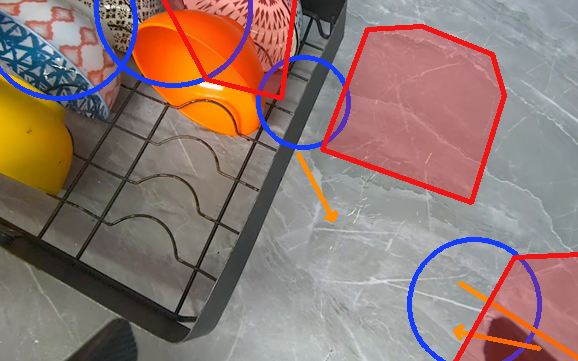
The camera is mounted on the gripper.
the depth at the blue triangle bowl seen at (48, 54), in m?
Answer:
0.256 m.
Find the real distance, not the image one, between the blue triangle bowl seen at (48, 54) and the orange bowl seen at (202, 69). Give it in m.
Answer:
0.107 m.
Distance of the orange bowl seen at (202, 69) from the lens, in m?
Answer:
0.296 m.
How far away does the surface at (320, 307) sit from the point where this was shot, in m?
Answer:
0.291 m.
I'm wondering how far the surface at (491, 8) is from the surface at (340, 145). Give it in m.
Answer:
0.230 m.
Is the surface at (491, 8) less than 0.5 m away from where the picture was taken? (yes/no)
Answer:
Yes.
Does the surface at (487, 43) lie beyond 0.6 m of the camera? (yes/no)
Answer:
No.
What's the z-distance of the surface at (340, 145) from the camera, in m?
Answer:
0.323 m.
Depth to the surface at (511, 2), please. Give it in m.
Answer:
0.349 m.
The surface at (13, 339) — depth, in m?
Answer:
0.308 m.
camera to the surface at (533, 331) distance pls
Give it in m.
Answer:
0.271 m.
